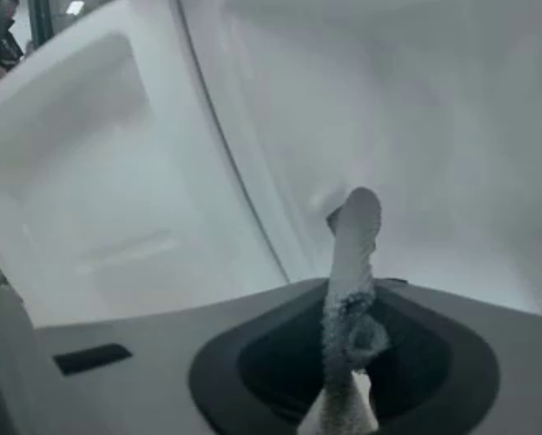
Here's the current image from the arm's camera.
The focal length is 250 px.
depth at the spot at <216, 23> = 0.12 metres.
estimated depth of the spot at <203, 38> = 0.13 metres.
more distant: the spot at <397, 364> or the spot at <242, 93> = The spot at <242, 93>.
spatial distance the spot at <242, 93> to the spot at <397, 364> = 0.16 metres.
